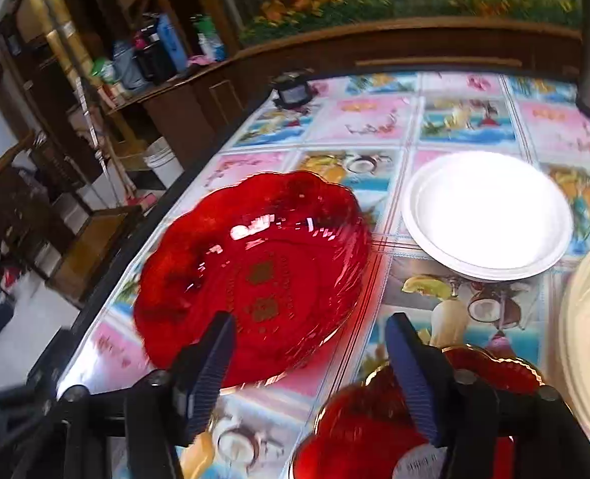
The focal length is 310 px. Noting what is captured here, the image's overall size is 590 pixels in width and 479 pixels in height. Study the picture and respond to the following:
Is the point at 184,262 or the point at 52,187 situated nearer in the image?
the point at 184,262

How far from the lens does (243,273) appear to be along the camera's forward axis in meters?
0.282

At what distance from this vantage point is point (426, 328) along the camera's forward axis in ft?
0.632

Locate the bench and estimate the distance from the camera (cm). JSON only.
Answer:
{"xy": [466, 129], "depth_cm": 32.1}

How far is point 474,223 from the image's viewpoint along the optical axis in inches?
9.14

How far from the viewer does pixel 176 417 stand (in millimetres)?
65

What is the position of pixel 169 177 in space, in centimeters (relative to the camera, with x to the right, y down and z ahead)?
(-83.1, -40.6, 188.5)

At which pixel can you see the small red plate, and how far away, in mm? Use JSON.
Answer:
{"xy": [366, 468], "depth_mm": 143}

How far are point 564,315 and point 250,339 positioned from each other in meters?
0.243

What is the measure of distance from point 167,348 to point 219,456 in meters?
0.094

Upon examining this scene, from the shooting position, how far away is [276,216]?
30.2cm

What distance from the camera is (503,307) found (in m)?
0.178

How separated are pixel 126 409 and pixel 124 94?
78.07 inches

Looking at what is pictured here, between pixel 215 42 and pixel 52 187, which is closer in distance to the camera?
pixel 215 42

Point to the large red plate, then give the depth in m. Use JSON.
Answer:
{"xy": [252, 263], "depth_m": 0.286}

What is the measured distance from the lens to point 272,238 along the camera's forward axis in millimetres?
298

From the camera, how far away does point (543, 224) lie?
6.89 inches

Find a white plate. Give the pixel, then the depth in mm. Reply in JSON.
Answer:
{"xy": [486, 214], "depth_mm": 225}

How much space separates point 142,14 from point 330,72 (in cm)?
163.7

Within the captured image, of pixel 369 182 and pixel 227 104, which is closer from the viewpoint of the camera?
pixel 369 182

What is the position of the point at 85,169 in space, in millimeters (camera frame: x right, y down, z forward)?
(-2387, -788, 2837)
